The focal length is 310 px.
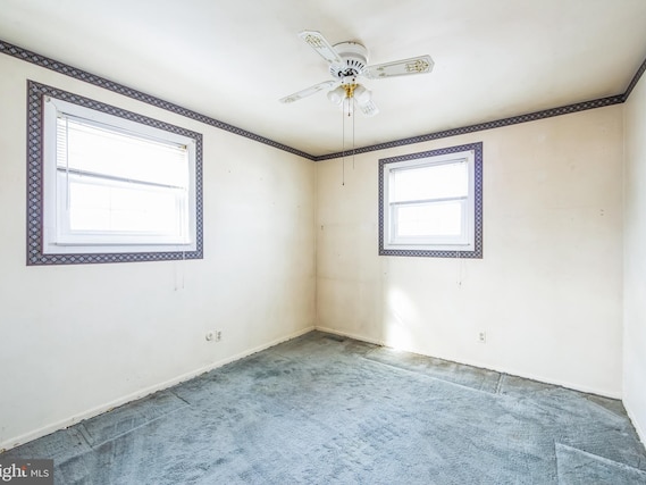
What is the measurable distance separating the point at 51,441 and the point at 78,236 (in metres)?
1.41

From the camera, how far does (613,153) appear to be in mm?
2590

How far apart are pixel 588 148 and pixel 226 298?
3838 millimetres

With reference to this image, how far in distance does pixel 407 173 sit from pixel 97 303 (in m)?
3.42

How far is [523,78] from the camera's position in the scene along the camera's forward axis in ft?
7.72

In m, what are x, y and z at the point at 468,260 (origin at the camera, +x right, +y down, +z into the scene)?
(1.61, 0.20, 3.35)

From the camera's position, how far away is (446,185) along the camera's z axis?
355 centimetres

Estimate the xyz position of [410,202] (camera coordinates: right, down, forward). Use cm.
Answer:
(110, -49, 382)

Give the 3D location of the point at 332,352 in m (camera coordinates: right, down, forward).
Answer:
(0.12, 1.33, 3.76)

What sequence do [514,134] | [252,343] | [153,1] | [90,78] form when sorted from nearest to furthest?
[153,1], [90,78], [514,134], [252,343]

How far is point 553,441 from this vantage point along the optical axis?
205 cm

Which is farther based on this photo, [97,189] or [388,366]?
[388,366]

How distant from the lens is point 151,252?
2.87 metres

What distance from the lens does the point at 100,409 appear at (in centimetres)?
253

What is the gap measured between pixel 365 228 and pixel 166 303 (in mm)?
2488

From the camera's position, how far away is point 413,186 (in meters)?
3.82

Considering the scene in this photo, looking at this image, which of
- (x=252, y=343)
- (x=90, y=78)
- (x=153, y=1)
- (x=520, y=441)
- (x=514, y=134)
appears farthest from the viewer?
(x=252, y=343)

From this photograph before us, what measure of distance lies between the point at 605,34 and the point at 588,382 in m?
2.76

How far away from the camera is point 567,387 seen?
9.04 feet

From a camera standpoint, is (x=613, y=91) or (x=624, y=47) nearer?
(x=624, y=47)

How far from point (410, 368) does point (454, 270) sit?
3.85 feet

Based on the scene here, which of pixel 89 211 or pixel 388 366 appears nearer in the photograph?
pixel 89 211

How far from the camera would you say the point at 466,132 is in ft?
11.0
